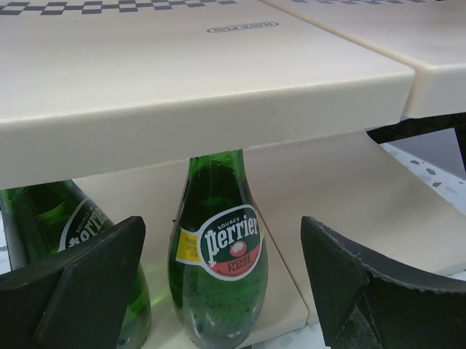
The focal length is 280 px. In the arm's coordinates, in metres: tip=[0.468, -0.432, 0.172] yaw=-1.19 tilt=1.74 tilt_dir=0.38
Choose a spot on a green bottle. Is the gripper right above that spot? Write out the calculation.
Green bottle: at (217, 256)
Where the gripper would land: (221, 223)
Gap right in the image ≈ -0.002 m
Gap up in the image ≈ -0.010 m
Image right, in the arm's axes = (cos(yaw), sin(yaw)) = (cos(-1.19), sin(-1.19)) = (0.372, -0.928)
Image up, in the arm's axes = (-sin(yaw), cos(yaw)) = (0.928, 0.372)
Move = gap right × image right + gap up × image up = -0.002 × (0.372, -0.928) + (-0.010) × (0.928, 0.372) = (-0.010, -0.002) m
Target = tip + move = (0.468, -0.432) + (-0.010, -0.002) = (0.458, -0.434) m
Distance to move = √((-0.010)² + (-0.002)²) = 0.010 m
Lined up (within 0.02 m)? 0.010 < 0.02, so yes
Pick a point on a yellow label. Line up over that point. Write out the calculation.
Yellow label: at (186, 252)
Where the gripper would land: (221, 223)
Gap right in the image ≈ -0.018 m
Gap up in the image ≈ -0.006 m
Image right, in the arm's axes = (cos(yaw), sin(yaw)) = (cos(-1.19), sin(-1.19)) = (0.372, -0.928)
Image up, in the arm's axes = (-sin(yaw), cos(yaw)) = (0.928, 0.372)
Move = gap right × image right + gap up × image up = -0.018 × (0.372, -0.928) + (-0.006) × (0.928, 0.372) = (-0.012, 0.014) m
Target = tip + move = (0.468, -0.432) + (-0.012, 0.014) = (0.456, -0.418) m
Distance to move = √((-0.012)² + 0.014²) = 0.018 m
Already lined up (within 0.02 m)? 0.018 < 0.02, so yes
